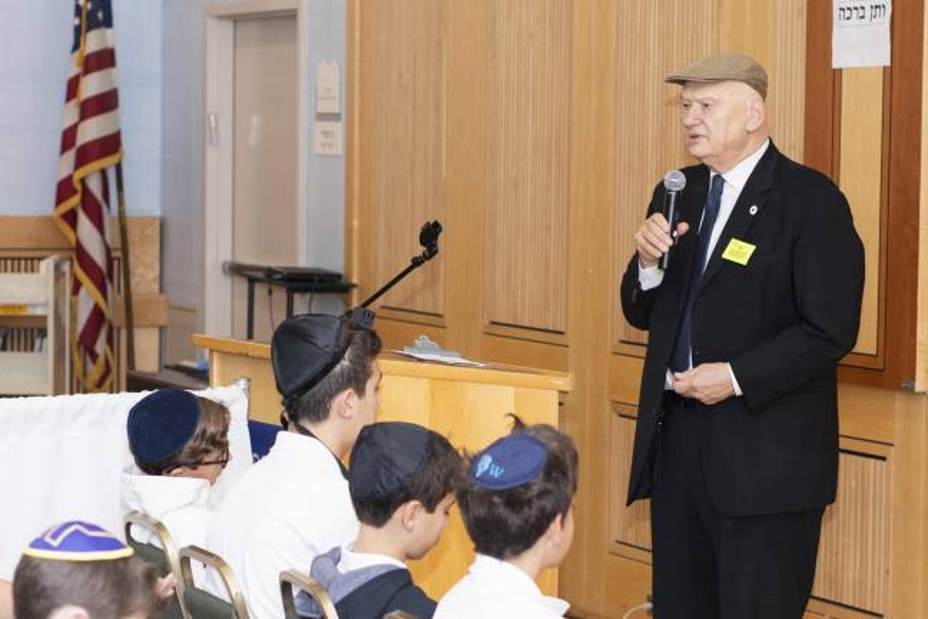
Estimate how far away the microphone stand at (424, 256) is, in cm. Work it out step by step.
Opposite edges: (437, 220), (367, 308)
Real size ≈ 35.7 cm
Size in pixels = √((437 - 367)² + (308 - 220)²) = 112 px
Focal length ≈ 2500 px
Depth = focal length × real size / size in pixels = 2500 × 35.7 / 112 = 796.9 cm
